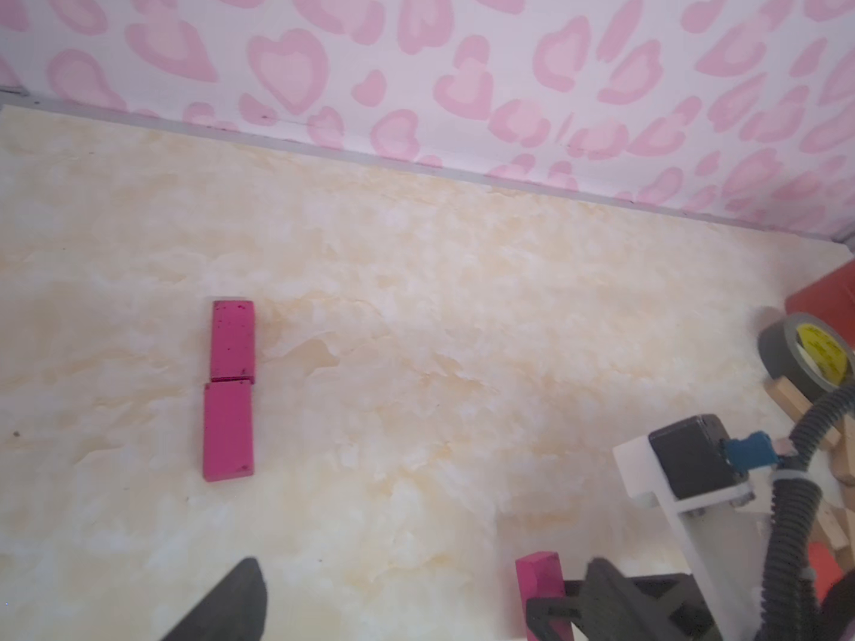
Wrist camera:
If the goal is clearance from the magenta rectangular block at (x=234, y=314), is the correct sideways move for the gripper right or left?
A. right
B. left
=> A
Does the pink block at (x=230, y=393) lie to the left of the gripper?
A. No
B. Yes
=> B
